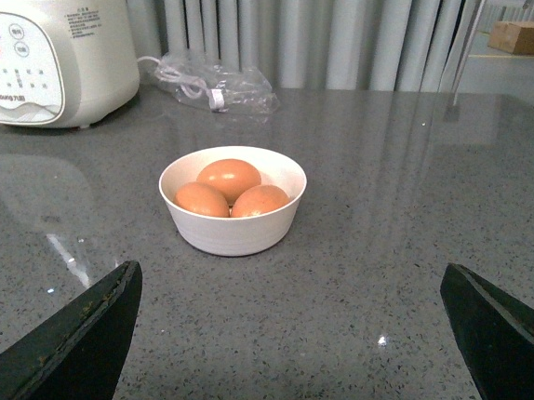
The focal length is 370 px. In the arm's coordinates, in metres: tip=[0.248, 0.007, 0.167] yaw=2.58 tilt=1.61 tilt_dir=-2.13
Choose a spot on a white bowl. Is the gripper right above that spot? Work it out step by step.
White bowl: pixel (239, 236)
Spot straight below the gripper: below the picture
Offset right in the picture ≈ -0.022 m
Offset up in the picture ≈ 0.147 m
Picture right, in the arm's axes = (cos(yaw), sin(yaw)) = (cos(2.58), sin(2.58)) = (-0.846, 0.533)
Picture up, in the arm's axes = (-sin(yaw), cos(yaw)) = (-0.533, -0.846)
Move = offset right * picture right + offset up * picture up = -0.022 * (-0.846, 0.533) + 0.147 * (-0.533, -0.846) = (-0.060, -0.136) m
Goal = tip + move = (0.248, 0.007) + (-0.060, -0.136) = (0.188, -0.129) m
Distance to move = sqrt((-0.060)^2 + (-0.136)^2) = 0.149 m
Lined up (within 0.02 m)? 0.149 >= 0.02, so no
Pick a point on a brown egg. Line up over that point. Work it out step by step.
Brown egg: pixel (261, 199)
Spot straight below the gripper: below the picture
Offset right in the picture ≈ -0.006 m
Offset up in the picture ≈ 0.169 m
Picture right, in the arm's axes = (cos(yaw), sin(yaw)) = (cos(2.58), sin(2.58)) = (-0.846, 0.533)
Picture up, in the arm's axes = (-sin(yaw), cos(yaw)) = (-0.533, -0.846)
Move = offset right * picture right + offset up * picture up = -0.006 * (-0.846, 0.533) + 0.169 * (-0.533, -0.846) = (-0.085, -0.146) m
Goal = tip + move = (0.248, 0.007) + (-0.085, -0.146) = (0.163, -0.139) m
Distance to move = sqrt((-0.085)^2 + (-0.146)^2) = 0.169 m
Lined up before the move (within 0.02 m)? 0.169 >= 0.02, so no
